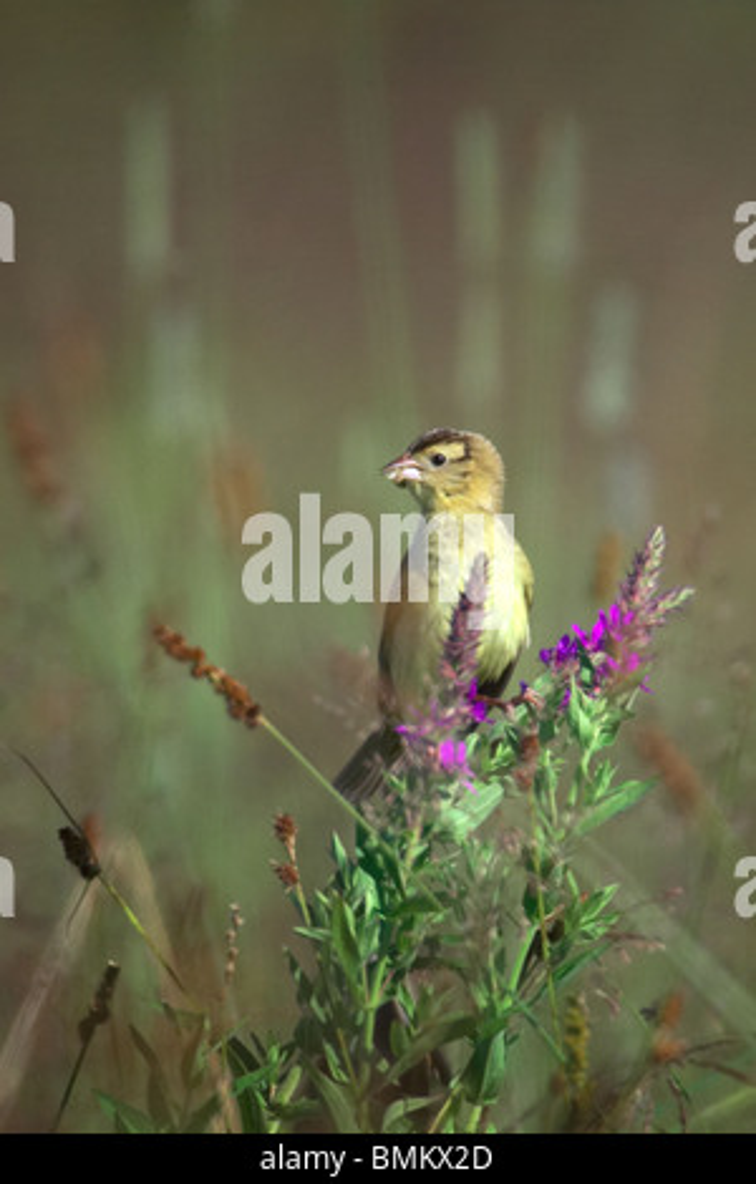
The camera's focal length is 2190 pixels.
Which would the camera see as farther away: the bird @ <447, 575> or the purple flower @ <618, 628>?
the bird
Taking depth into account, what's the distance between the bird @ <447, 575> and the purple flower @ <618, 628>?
about 16.3 centimeters
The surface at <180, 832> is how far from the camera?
about 85.2 centimeters
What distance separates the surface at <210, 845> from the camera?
about 81.9 centimeters
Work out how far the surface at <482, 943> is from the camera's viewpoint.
about 67.0 centimeters
